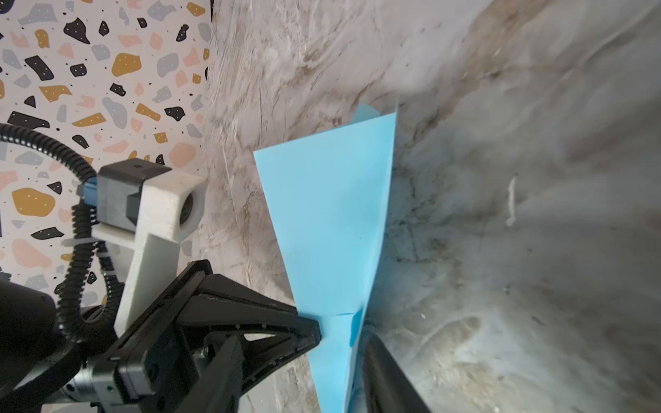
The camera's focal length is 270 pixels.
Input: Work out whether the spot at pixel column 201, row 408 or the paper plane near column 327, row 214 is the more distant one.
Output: The paper plane near column 327, row 214
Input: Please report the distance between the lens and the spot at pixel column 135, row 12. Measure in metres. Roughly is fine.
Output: 0.53 meters
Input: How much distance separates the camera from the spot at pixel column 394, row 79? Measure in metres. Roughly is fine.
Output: 0.16 meters
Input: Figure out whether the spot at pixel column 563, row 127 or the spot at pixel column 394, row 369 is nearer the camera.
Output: The spot at pixel column 394, row 369
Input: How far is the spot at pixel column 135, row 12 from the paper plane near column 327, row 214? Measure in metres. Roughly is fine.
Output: 0.70 meters
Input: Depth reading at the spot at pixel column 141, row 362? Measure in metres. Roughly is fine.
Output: 0.12 meters
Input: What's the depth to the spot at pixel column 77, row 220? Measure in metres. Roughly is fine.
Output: 0.14 meters
